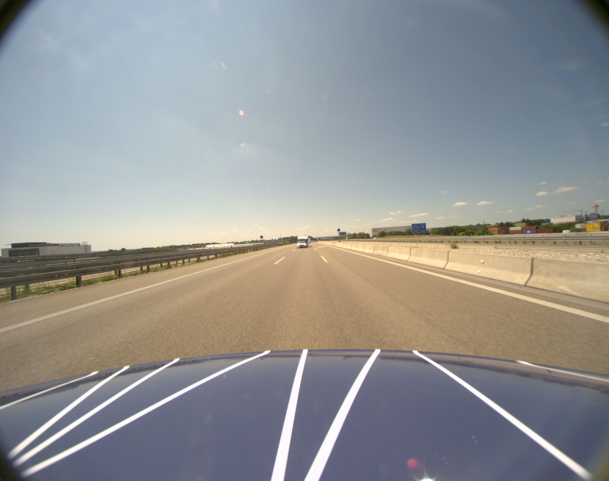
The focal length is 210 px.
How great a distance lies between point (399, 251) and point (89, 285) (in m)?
17.5

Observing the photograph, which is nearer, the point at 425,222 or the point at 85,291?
the point at 85,291

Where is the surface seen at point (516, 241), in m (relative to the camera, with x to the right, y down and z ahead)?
(25.08, -0.20, 25.42)

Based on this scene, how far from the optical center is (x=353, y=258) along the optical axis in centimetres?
1720

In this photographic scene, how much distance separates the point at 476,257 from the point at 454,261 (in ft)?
3.98

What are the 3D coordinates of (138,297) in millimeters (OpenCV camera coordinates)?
(-5508, 1790, 7061)

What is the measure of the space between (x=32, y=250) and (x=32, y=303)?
11301 cm

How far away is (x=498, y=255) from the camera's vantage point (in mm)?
8371

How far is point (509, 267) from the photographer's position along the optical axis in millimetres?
6496

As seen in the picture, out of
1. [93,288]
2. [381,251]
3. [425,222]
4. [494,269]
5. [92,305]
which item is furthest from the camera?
[425,222]

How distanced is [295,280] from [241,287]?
220cm

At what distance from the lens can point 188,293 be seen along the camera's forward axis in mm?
7291

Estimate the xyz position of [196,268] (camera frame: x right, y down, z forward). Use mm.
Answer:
(-7416, 1749, 14461)

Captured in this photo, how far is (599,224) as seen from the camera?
79.5 meters

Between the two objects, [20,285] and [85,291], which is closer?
[20,285]

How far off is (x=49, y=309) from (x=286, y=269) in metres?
8.72

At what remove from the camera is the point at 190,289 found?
7.92 metres

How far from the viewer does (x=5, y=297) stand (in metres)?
7.41

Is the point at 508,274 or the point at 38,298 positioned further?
the point at 38,298

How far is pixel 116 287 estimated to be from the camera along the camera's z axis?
8.89 m

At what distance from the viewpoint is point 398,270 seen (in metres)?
10.3

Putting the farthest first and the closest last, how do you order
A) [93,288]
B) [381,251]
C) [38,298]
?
[381,251] → [93,288] → [38,298]

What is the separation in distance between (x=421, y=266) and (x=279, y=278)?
7522mm
